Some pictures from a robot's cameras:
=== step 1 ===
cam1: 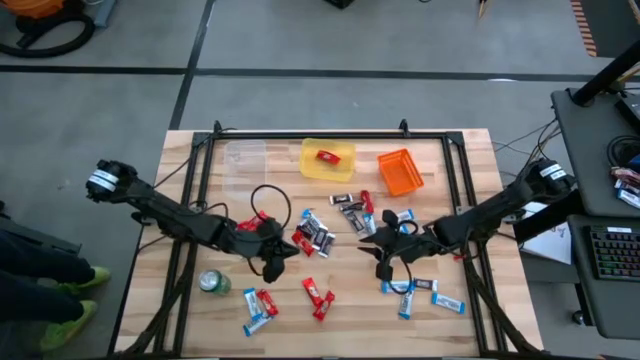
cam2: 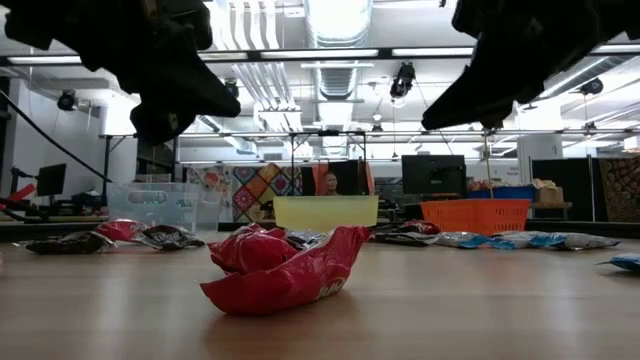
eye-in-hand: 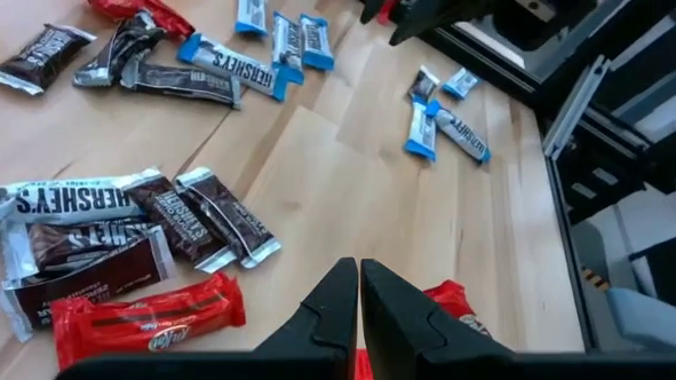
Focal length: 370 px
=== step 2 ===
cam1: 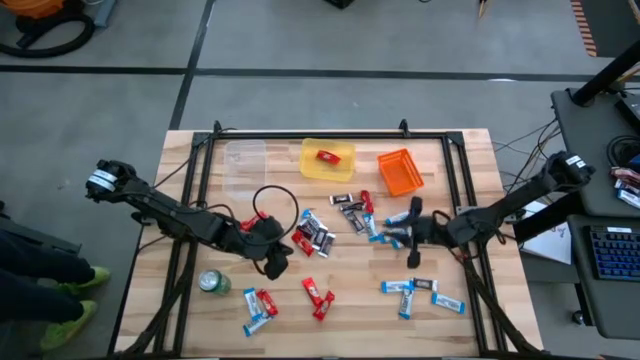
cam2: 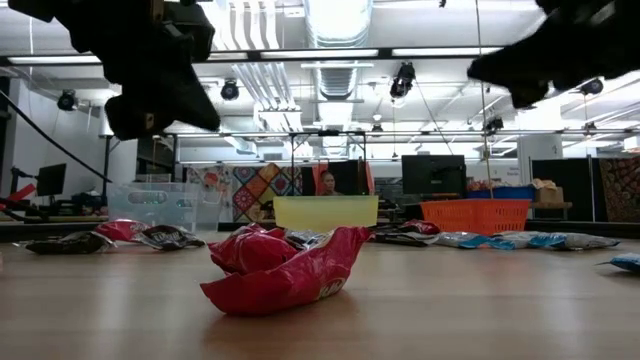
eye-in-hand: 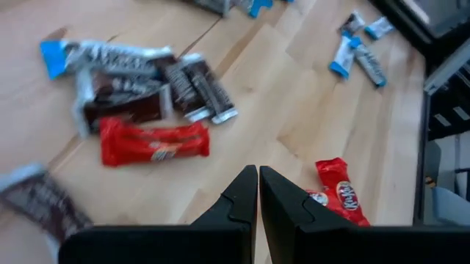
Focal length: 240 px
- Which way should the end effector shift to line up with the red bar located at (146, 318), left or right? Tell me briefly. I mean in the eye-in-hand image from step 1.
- Left, that's it.
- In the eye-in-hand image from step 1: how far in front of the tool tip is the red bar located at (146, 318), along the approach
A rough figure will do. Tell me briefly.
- Roughly 5 centimetres ahead of the tips.
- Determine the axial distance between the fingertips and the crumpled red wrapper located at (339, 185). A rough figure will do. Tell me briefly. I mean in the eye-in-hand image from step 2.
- 12 centimetres along the approach axis.
